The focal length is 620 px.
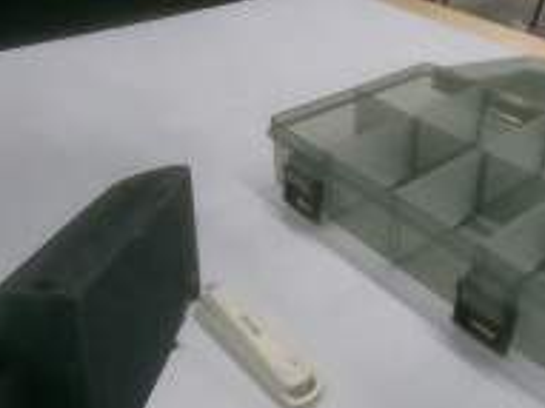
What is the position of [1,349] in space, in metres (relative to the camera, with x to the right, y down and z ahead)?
(-0.027, 0.015, 0.070)

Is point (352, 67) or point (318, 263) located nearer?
point (318, 263)

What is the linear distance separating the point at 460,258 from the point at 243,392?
0.099 meters

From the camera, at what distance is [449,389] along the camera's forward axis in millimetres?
236

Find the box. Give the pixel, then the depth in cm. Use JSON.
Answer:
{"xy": [512, 192], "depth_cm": 29.5}

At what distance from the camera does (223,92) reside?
45.8 centimetres

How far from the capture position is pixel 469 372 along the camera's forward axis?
0.242 meters

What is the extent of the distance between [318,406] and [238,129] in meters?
0.219

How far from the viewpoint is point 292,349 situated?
254 mm

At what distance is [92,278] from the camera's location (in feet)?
0.228

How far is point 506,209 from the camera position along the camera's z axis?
30.3 cm

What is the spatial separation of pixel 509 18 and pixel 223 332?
256.8cm

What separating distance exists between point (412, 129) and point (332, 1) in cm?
33.9

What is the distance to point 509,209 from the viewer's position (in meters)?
0.302

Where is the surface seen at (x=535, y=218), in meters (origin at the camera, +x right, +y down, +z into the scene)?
(0.114, 0.007, 0.258)

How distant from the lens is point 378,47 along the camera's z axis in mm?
526

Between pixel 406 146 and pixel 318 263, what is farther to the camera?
pixel 406 146

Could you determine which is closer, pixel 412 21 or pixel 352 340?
pixel 352 340
